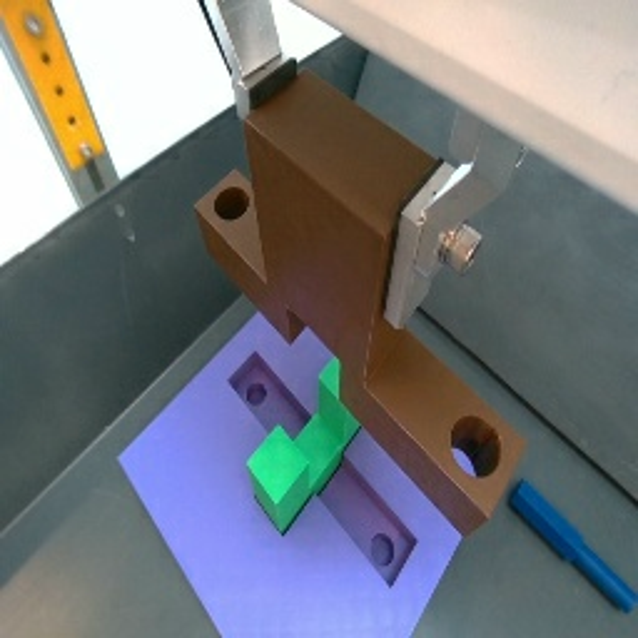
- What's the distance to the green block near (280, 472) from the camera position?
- About 25.6 centimetres.
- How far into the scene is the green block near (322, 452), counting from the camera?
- 30.9 centimetres or so.
